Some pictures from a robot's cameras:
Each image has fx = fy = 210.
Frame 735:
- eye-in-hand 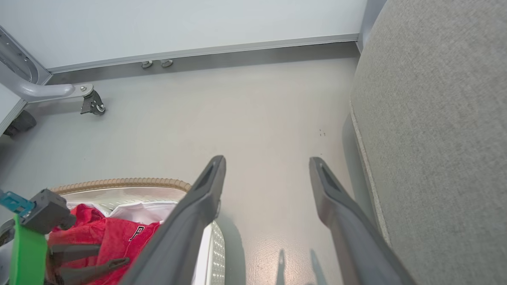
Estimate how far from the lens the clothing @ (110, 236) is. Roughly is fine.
29 centimeters
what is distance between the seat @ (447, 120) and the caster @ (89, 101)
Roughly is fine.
72 centimeters
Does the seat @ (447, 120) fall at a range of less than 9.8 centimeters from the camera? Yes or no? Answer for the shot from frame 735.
No
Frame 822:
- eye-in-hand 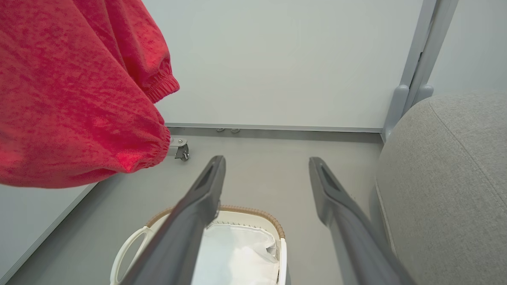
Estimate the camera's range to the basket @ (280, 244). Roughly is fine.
37 centimeters
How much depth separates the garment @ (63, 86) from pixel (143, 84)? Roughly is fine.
7 centimeters
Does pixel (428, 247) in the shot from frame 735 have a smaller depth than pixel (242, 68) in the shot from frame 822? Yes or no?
Yes
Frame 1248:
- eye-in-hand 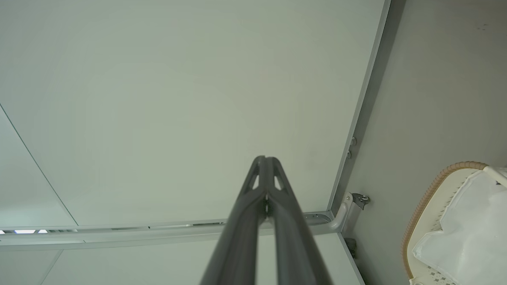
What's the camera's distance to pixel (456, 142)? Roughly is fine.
46 centimeters
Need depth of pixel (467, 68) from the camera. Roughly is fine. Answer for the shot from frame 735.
13 centimeters
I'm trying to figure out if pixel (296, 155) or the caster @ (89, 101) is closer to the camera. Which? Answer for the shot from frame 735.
Pixel (296, 155)
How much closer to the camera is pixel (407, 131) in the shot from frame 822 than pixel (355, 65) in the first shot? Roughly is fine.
18 centimeters
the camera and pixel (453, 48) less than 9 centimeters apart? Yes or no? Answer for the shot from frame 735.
No
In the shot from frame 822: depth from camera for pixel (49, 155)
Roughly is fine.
14 centimeters
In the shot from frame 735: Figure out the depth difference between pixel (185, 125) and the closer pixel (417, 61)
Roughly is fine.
36 centimeters
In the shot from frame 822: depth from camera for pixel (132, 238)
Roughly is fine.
41 centimeters
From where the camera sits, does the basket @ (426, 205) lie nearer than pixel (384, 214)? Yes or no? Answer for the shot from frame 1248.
Yes
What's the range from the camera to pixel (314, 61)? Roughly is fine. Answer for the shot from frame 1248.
65 centimeters
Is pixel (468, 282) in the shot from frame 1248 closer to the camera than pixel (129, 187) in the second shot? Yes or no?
Yes
